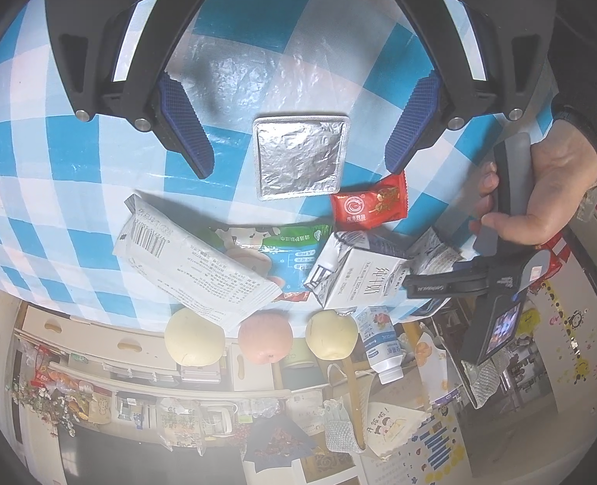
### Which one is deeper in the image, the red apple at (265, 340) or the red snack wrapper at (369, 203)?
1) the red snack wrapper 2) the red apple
2

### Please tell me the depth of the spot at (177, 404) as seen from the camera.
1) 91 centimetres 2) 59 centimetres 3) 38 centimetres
1

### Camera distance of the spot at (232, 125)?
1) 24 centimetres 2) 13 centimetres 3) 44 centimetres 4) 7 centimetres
2

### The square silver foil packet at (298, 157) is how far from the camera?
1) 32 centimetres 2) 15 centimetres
2

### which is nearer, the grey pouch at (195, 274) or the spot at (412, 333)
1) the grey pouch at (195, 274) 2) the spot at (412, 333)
1

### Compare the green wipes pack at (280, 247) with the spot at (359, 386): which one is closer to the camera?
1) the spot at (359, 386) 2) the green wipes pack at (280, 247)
2

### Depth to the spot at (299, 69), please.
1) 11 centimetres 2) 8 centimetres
1

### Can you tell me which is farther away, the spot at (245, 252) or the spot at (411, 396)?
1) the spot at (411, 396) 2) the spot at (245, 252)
1

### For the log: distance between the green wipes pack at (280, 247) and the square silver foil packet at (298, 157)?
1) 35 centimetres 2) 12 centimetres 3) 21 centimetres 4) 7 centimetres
4

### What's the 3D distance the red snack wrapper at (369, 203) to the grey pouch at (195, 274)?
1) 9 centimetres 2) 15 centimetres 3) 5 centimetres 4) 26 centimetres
2

